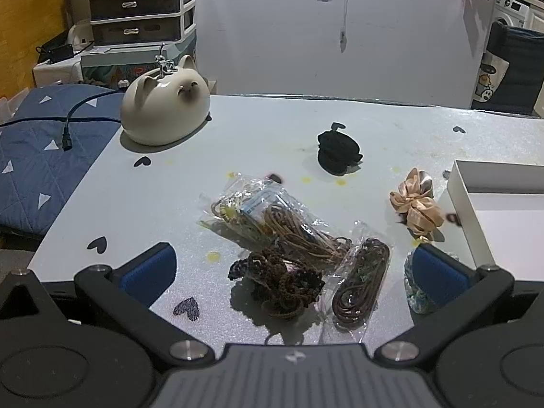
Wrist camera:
What's the distance from my viewpoint to the black scrunchie at pixel x=338, y=153?
Roughly 55.0cm
What's the distance from my viewpoint to the peach satin scrunchie at pixel x=418, y=204?
Roughly 45.5cm
What's the distance from my viewpoint to the cream cat-shaped ceramic pot?
Roughly 55.8cm
What's the distance from my viewpoint to the dark brown scrunchie at pixel x=281, y=281?
Roughly 32.1cm
What's the distance from my viewpoint to the blue quilted cushion?
Roughly 72.3cm
What's the distance from my viewpoint to the white box?
Roughly 51.2cm
What's the black scrunchie at pixel x=338, y=153's width?
Roughly 6.7cm
Based on this photo, what's the distance between the dark brown scrunchie at pixel x=281, y=281 and the black scrunchie at pixel x=338, y=153?
Roughly 27.3cm
